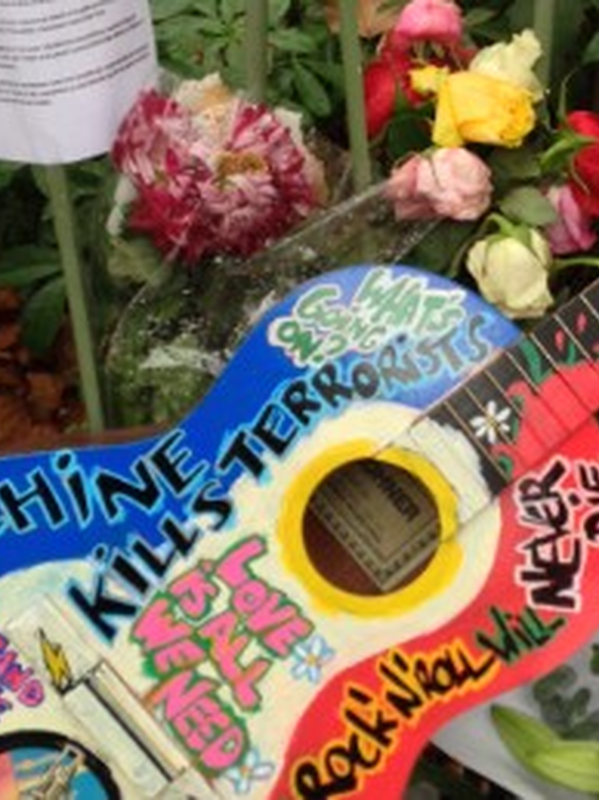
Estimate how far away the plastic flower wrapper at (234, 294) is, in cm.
108.8
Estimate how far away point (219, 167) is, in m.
1.06
